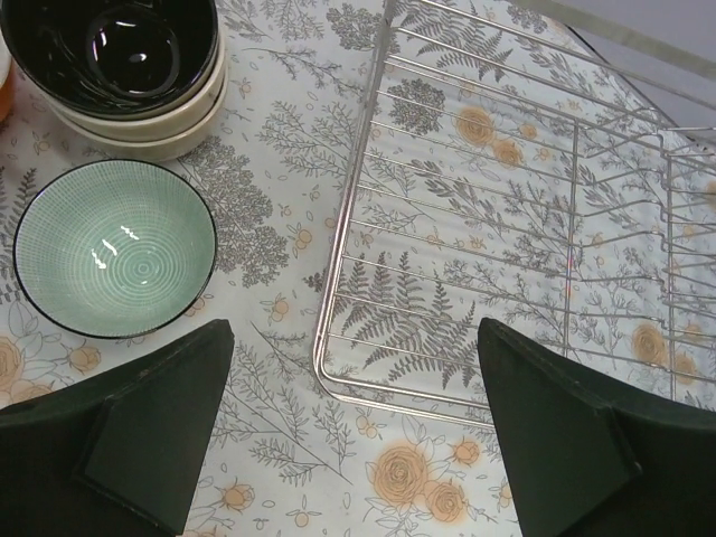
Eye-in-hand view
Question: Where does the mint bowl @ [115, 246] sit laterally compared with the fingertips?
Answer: Left by 0.166 m

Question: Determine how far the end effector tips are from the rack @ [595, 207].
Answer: 0.372 m

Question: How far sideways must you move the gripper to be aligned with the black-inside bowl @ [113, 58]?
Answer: Left by 0.161 m

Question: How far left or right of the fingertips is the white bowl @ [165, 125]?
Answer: Left by 0.116 m

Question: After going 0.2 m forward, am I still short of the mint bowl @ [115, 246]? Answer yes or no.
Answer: No

